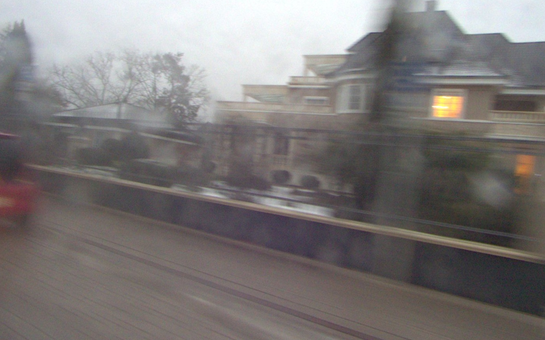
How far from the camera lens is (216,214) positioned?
23.5ft

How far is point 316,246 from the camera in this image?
20.4 feet

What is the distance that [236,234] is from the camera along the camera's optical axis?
693cm

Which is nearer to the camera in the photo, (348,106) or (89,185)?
(89,185)

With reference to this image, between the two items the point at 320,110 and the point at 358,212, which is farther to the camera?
the point at 320,110

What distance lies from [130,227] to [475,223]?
18.6 ft

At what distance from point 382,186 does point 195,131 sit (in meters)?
3.70

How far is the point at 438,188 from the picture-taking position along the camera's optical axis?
28.7 feet

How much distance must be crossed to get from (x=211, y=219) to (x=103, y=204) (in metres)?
3.17

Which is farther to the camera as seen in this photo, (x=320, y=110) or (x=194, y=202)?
(x=320, y=110)

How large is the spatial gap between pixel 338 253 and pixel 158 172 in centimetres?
599

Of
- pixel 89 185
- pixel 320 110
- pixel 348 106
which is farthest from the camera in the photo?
pixel 320 110

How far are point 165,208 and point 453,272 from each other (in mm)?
5323

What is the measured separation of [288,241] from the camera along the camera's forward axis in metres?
6.47

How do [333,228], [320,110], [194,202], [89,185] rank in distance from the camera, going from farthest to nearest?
[320,110] → [89,185] → [194,202] → [333,228]

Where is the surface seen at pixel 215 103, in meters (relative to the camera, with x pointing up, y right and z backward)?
(5.21, -4.69, -31.49)

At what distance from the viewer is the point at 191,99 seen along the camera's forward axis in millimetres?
63040

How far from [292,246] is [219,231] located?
1.50 metres

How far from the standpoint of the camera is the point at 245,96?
3338 cm

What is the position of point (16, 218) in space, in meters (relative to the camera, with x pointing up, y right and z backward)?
(-0.67, -3.66, -5.37)

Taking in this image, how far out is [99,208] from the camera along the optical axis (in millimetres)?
8254

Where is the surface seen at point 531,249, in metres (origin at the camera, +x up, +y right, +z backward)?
(-1.04, 3.49, -5.38)

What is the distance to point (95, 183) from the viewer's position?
8.98 meters
